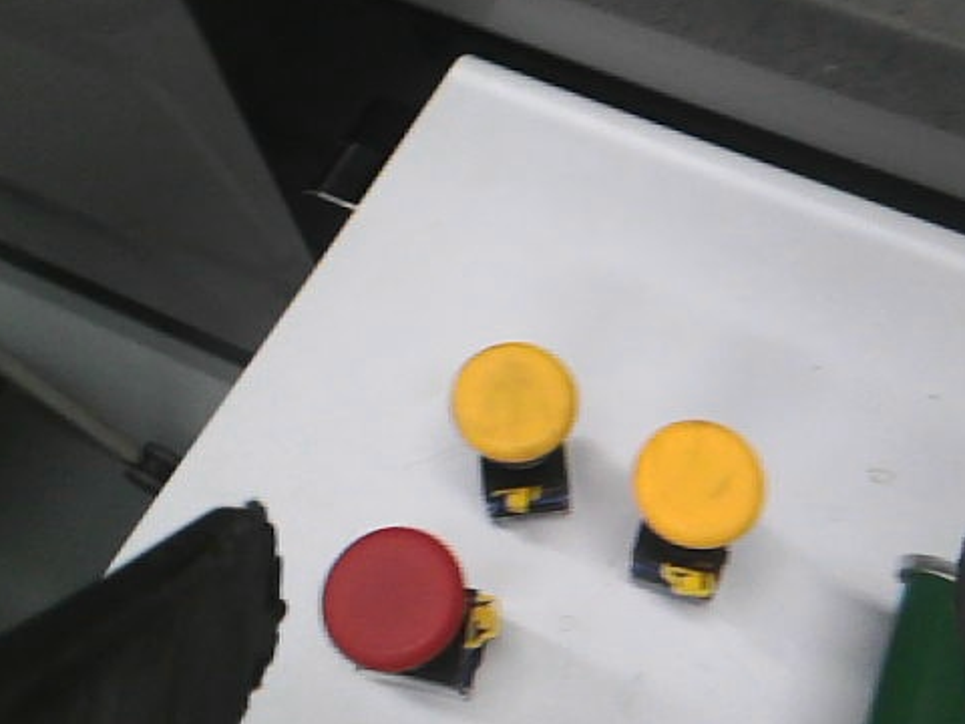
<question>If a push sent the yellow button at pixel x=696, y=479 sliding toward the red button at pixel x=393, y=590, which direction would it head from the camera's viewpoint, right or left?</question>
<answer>Left.</answer>
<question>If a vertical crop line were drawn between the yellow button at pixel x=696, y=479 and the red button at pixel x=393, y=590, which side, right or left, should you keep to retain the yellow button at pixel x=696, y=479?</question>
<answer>Right.</answer>
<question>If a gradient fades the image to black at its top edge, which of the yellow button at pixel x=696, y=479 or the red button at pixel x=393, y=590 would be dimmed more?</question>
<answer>The yellow button.</answer>
